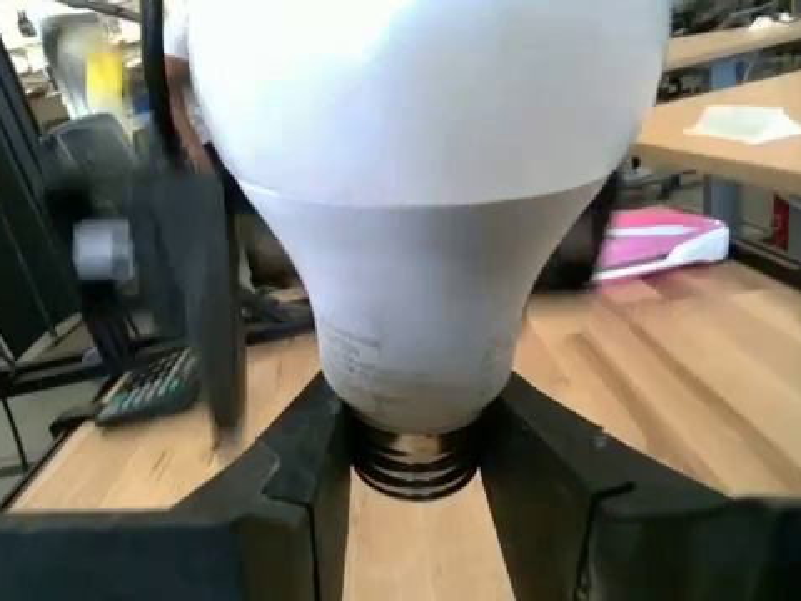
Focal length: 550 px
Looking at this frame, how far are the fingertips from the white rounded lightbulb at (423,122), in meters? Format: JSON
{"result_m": 0.067}
